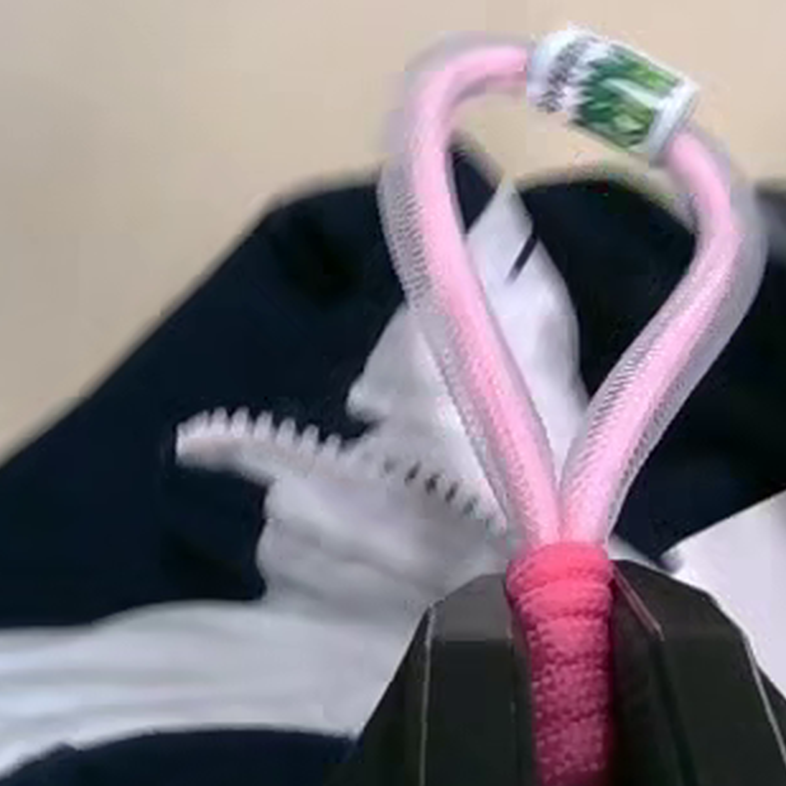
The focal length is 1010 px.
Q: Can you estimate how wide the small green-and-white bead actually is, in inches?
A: About 0.4 inches
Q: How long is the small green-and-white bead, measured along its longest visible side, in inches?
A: About 0.7 inches
